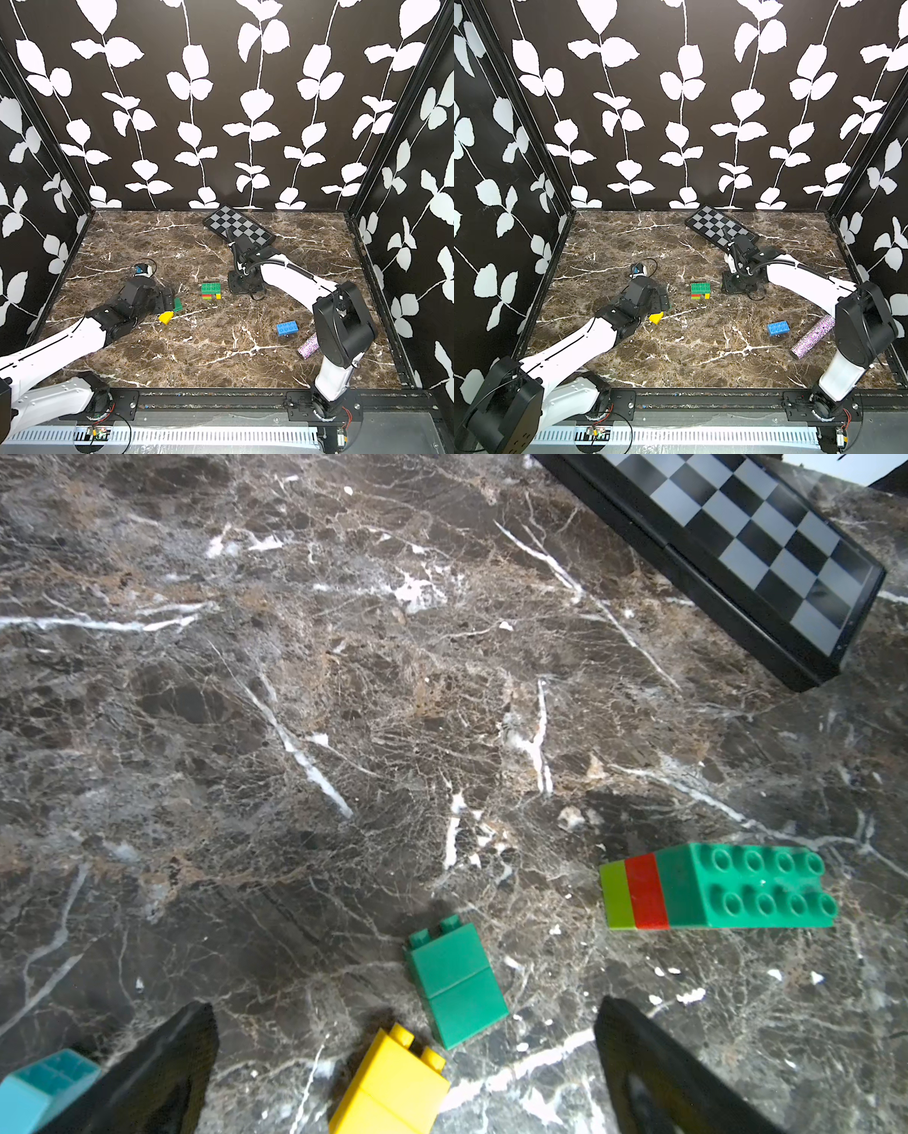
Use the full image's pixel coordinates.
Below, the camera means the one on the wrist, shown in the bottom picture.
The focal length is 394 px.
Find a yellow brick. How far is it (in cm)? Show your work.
Position in the image: (386, 1097)
Edges: (352, 1080), (433, 1123)
Apparent span = √((433 - 352)² + (1123 - 1080)²) = 92 px
Real span ≈ 3.5 cm
Distance from the camera = focal length · real span / apparent span = 394 · 3.5 / 92 = 15.0 cm
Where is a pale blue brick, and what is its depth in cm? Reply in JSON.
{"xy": [25, 1102], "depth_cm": 11.8}
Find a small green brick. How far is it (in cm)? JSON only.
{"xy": [457, 987], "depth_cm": 16.7}
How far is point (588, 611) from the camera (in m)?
0.276
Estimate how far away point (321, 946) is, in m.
0.176
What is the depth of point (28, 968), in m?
0.153
